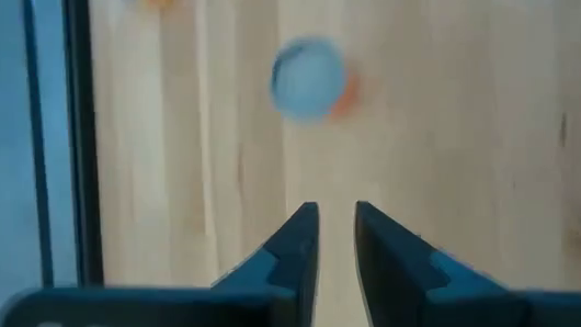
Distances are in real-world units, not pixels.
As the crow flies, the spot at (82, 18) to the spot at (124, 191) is 212 millimetres.
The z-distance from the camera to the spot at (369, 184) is 330 millimetres.
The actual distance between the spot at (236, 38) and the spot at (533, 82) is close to 276 millimetres.
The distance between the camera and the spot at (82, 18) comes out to 421 millimetres.
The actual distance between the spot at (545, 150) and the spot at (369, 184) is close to 146 millimetres.
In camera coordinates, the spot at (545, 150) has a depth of 281 millimetres.
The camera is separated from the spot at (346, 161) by 336 millimetres.
